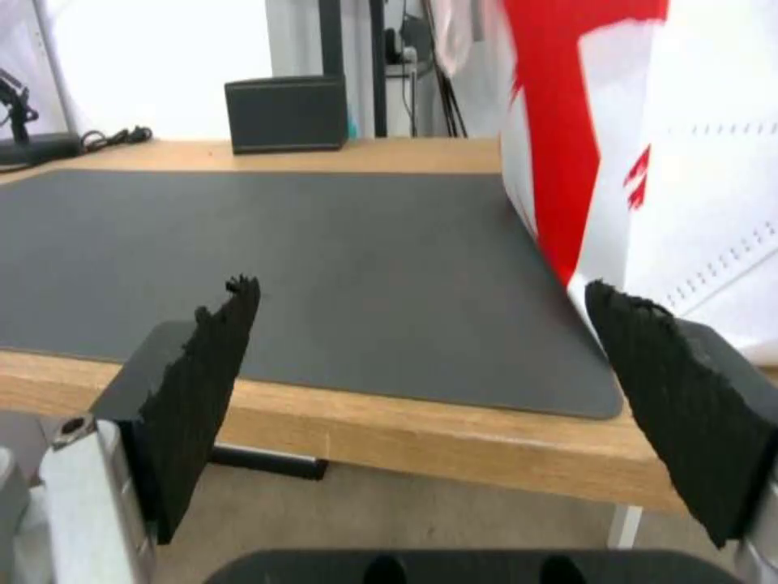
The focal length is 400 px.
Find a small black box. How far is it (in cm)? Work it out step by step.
Position in the image: (276, 114)
Opposite edges: (229, 117), (346, 111)
Size in the image = sqrt((346 - 229)^2 + (117 - 111)^2) = 117 px
True size ≈ 21.0 cm
Depth = focal length * true size / size in the image = 400 * 21.0 / 117 = 71.8 cm
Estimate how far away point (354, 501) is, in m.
1.183
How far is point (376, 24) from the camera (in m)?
1.331
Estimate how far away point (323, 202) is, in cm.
46.7
